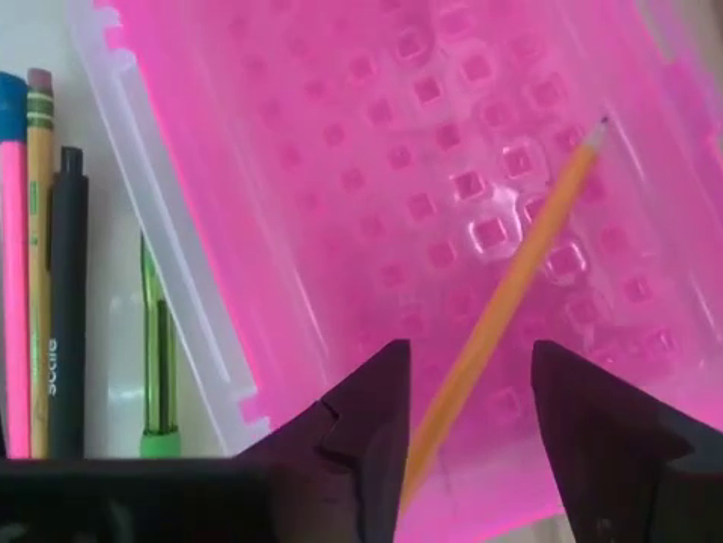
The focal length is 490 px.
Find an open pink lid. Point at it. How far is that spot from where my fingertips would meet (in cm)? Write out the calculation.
Where the fingertips would meet: at (474, 358), depth ≈ 10.9 cm
Open pink lid: at (455, 227), depth ≈ 15.7 cm
Ahead = object depth − fingertip depth = 15.7 − 10.9 = 4.8 cm
Right of the fingertips ≈ -0.1 cm
Down from the fingertips ≈ -3.4 cm
Total distance = √(ahead² + right² + down²) = √(4.8² + (-0.1)² + (-3.4)²) = 5.9 cm
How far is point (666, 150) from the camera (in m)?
0.136
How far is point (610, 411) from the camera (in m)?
0.072
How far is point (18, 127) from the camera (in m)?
0.167
